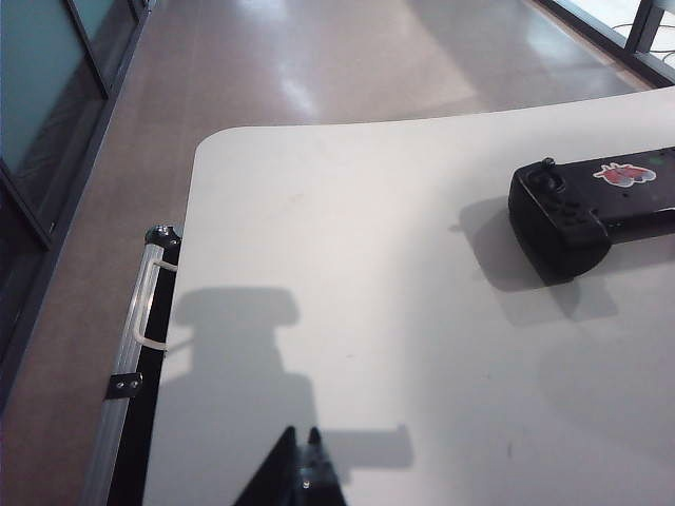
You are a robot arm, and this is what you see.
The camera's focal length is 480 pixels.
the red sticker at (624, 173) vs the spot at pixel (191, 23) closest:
red sticker at (624, 173)
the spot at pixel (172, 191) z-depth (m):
1.67
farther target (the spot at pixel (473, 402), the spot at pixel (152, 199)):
spot at pixel (152, 199)
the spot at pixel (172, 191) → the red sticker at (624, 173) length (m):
1.52
